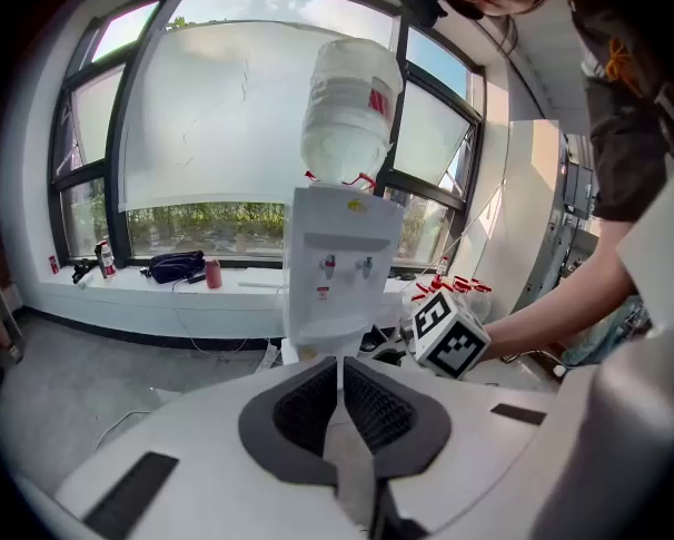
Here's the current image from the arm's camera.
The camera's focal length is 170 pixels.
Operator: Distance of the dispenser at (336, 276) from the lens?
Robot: 46.9 centimeters.
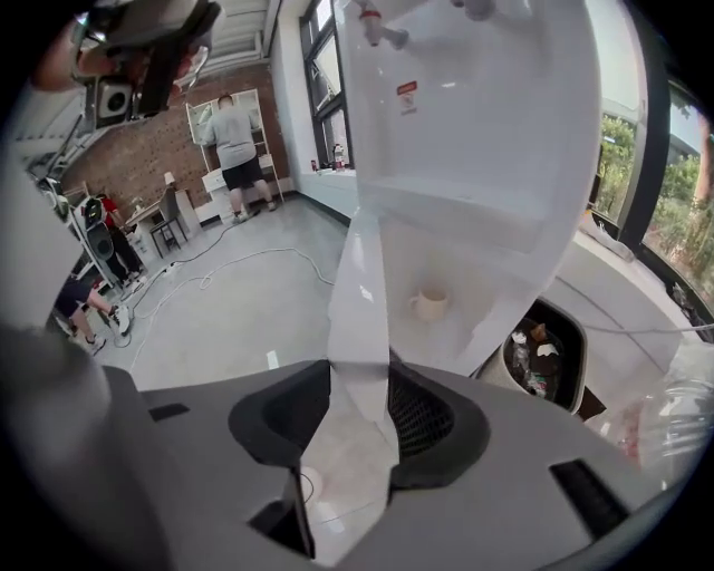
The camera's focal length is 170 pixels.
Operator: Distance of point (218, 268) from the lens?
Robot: 101.6 centimeters.
